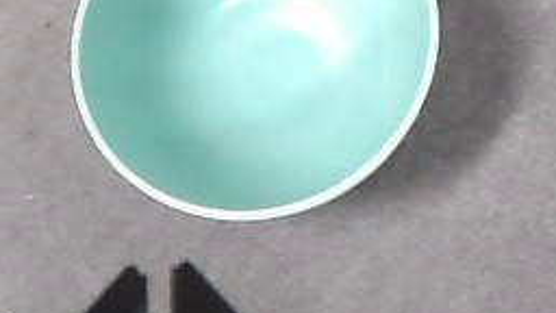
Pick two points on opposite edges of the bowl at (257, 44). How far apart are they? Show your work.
Physical size ≈ 11.5 cm
Opposite edges: (72, 45), (437, 45)
Size in pixels = 437 − 72 = 365 px
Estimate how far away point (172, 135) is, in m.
0.354
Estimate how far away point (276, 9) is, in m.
0.370
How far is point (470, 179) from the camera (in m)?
0.336
